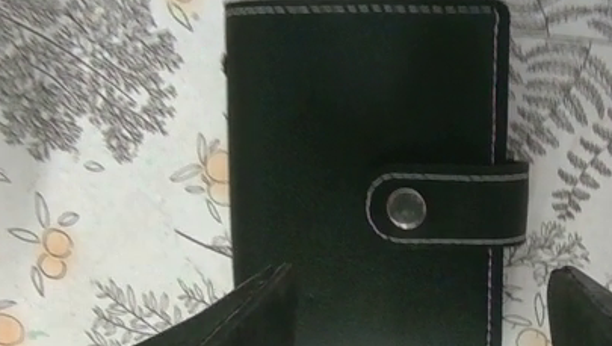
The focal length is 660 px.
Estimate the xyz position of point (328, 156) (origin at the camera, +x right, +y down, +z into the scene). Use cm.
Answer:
(0.6, -0.4, 17.0)

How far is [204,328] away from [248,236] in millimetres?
75

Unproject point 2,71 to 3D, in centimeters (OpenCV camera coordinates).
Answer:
(-9.0, -3.0, 21.8)

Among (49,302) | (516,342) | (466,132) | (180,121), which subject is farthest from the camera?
(49,302)

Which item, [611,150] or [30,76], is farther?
[30,76]

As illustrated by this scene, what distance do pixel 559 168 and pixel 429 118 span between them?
0.139 ft

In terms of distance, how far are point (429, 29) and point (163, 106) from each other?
86mm

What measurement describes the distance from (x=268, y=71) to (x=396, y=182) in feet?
0.143

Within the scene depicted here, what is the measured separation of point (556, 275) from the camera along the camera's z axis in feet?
0.451

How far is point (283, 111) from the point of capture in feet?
0.564

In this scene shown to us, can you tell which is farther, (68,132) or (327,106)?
(68,132)

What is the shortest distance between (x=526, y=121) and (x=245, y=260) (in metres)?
0.086

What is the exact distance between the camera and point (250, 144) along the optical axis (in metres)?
0.176

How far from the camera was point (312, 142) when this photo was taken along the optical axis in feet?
0.560

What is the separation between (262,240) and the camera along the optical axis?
17.9cm

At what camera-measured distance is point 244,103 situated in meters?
0.175

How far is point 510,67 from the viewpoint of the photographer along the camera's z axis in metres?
0.173

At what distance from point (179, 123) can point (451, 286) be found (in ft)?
0.308

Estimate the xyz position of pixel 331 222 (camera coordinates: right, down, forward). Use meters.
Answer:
(0.007, 0.013, 0.171)

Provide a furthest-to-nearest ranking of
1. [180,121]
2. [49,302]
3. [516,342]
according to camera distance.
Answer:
[49,302] → [180,121] → [516,342]

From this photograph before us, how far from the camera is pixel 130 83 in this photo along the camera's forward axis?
206 mm

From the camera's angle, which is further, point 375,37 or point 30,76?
point 30,76

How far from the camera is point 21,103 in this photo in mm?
218
